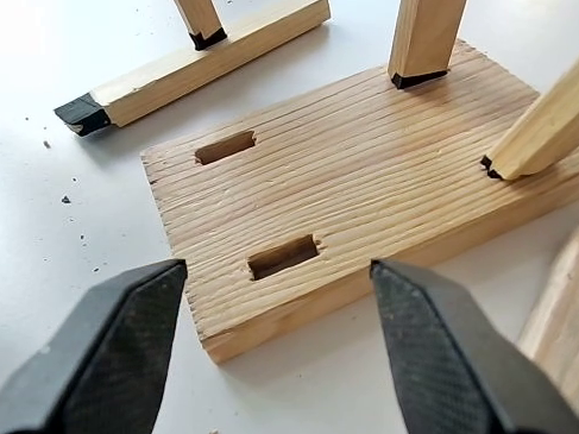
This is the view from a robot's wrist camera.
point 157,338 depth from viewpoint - 8.2 centimeters.
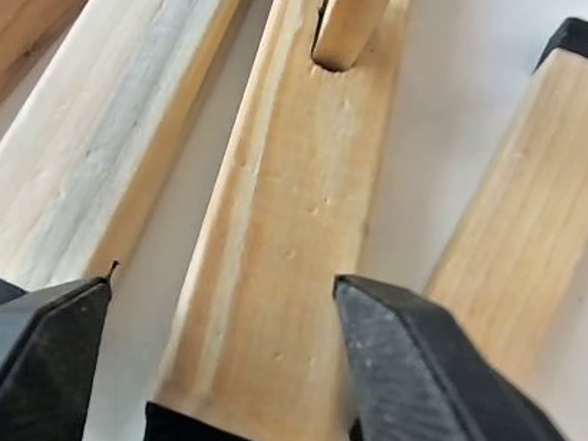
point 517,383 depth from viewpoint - 9.9 centimeters.
